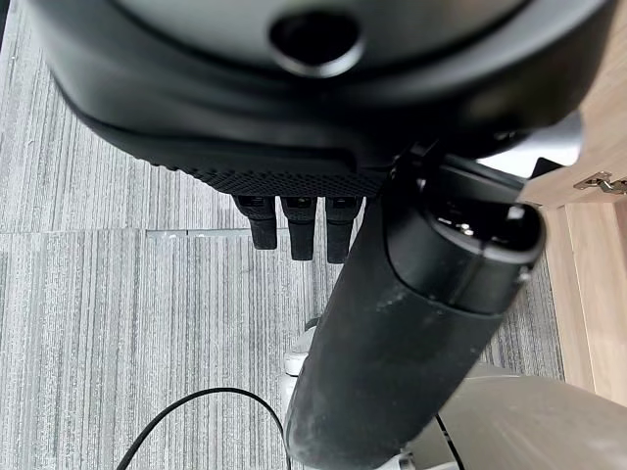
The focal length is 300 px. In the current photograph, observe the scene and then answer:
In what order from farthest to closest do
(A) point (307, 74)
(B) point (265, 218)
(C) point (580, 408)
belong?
(C) point (580, 408)
(B) point (265, 218)
(A) point (307, 74)

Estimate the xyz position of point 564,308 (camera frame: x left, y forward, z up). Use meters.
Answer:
(-0.466, 0.576, -0.121)

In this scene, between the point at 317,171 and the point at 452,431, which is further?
the point at 452,431

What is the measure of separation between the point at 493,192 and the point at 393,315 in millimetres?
35

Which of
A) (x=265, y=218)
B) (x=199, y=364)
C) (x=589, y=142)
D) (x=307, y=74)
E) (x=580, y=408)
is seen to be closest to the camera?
(x=307, y=74)

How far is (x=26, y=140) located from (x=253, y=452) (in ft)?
2.52

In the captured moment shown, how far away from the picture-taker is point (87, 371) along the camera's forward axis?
0.55 metres

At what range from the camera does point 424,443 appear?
15.0cm

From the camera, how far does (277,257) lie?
59.2cm

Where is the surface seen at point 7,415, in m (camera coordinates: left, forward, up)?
(0.580, 0.526, -0.308)

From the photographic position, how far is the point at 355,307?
81mm

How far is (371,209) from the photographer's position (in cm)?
7.6

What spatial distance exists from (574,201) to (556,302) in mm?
201

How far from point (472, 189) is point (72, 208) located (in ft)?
2.47

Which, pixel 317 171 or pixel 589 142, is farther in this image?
pixel 589 142

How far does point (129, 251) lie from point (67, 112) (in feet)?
1.09

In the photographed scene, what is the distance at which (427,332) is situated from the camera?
0.07m

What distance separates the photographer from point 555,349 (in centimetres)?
58.6

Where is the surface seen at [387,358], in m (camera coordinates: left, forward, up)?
(-0.016, 0.079, -0.030)

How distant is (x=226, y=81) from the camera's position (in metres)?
0.05

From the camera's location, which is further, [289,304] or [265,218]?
[289,304]

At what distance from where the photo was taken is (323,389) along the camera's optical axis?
0.10 meters
